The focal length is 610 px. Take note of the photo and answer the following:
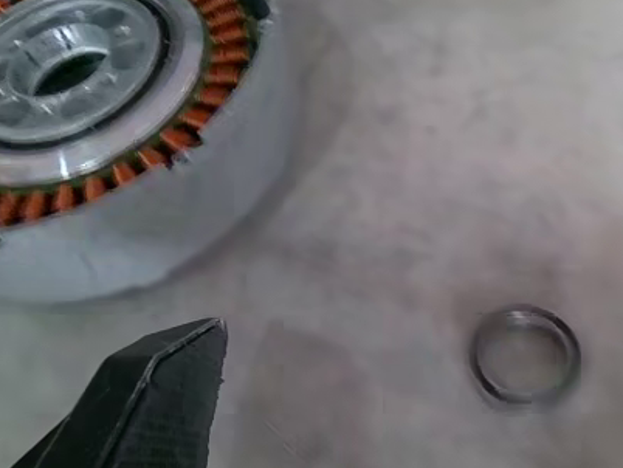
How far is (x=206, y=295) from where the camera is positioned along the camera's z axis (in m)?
0.14

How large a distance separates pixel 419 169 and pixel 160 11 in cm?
7.0

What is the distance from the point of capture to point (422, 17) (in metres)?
0.17

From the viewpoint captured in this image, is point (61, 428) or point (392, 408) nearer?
point (61, 428)

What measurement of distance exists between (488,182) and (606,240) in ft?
0.09

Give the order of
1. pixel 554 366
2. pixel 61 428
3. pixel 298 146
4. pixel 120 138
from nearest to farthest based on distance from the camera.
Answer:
1. pixel 61 428
2. pixel 554 366
3. pixel 120 138
4. pixel 298 146

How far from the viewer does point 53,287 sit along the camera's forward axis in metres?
0.13

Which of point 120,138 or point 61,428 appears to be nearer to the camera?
point 61,428

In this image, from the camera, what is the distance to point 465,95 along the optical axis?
0.15 meters

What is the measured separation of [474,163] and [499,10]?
0.05m

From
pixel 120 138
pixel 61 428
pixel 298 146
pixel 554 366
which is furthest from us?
pixel 298 146

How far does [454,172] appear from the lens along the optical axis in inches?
5.52

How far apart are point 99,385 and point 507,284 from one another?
0.268 ft

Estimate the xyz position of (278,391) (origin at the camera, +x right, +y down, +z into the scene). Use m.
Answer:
(-0.007, 0.031, 0.121)

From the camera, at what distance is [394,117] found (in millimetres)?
153

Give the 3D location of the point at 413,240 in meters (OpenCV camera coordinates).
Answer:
(0.022, 0.002, 0.133)

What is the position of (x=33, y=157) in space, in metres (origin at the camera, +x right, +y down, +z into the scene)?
(-0.056, -0.015, 0.132)

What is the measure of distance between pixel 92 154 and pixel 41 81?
0.113 ft

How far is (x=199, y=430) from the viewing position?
85 millimetres

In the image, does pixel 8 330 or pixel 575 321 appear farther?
pixel 8 330

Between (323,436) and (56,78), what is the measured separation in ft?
0.34

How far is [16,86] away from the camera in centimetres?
14.6

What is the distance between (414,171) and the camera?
143 millimetres
